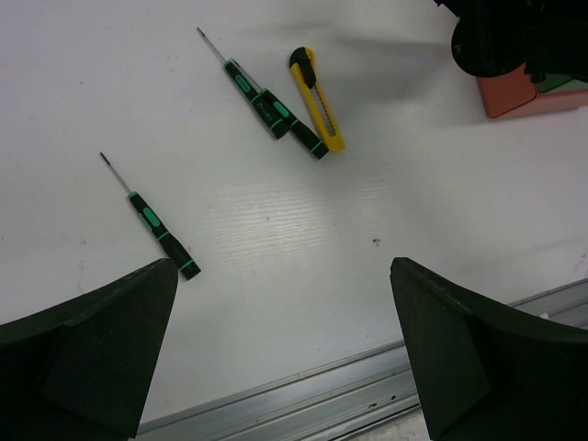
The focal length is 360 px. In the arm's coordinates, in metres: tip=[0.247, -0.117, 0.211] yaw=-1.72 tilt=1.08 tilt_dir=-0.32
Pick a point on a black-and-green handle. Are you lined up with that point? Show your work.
Black-and-green handle: at (268, 114)
Where the gripper would land, going straight down: (223, 278)
Offset right in the picture: about 0.039 m
Offset up in the picture: about 0.170 m
Picture right, in the arm's axes = (cos(yaw), sin(yaw)) = (cos(-1.72), sin(-1.72)) = (-0.149, -0.989)
Picture up, in the arm's axes = (-sin(yaw), cos(yaw)) = (0.989, -0.149)
Move = offset right * picture right + offset up * picture up = 0.039 * (-0.149, -0.989) + 0.170 * (0.989, -0.149) = (0.162, -0.064) m
Target = tip + move = (0.247, -0.117) + (0.162, -0.064) = (0.409, -0.181) m
Length of the move = sqrt(0.162^2 + (-0.064)^2) = 0.174 m
Lined up (within 0.02 m)? 0.174 >= 0.02, so no
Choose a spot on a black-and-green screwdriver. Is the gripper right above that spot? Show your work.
Black-and-green screwdriver: at (170, 243)
Where the gripper would land, going straight down: (223, 278)
Offset right in the picture: about -0.051 m
Offset up in the picture: about 0.031 m
Picture right, in the arm's axes = (cos(yaw), sin(yaw)) = (cos(-1.72), sin(-1.72)) = (-0.149, -0.989)
Picture up, in the arm's axes = (-sin(yaw), cos(yaw)) = (0.989, -0.149)
Move = offset right * picture right + offset up * picture up = -0.051 * (-0.149, -0.989) + 0.031 * (0.989, -0.149) = (0.038, 0.046) m
Target = tip + move = (0.247, -0.117) + (0.038, 0.046) = (0.285, -0.071) m
Length of the move = sqrt(0.038^2 + 0.046^2) = 0.060 m
Lined up (within 0.02 m)? 0.060 >= 0.02, so no
